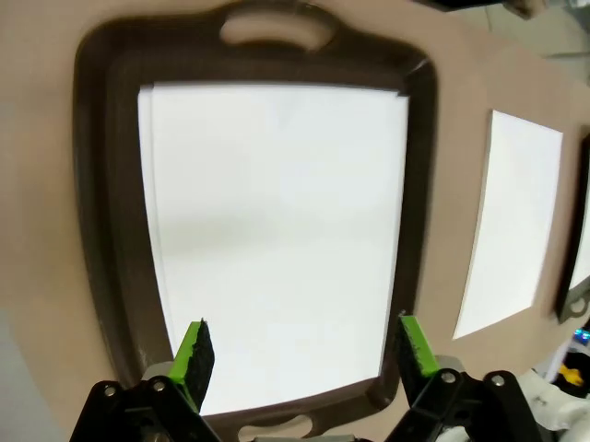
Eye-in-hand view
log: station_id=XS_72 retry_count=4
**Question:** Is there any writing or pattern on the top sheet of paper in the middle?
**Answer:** no, plain white

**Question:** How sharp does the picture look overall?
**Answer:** The image is rather soft and slightly blurry.

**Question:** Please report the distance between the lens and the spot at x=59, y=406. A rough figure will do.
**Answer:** 24 cm, roughly.

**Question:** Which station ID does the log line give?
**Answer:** XS_72

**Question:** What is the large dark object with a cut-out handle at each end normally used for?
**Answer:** carrying

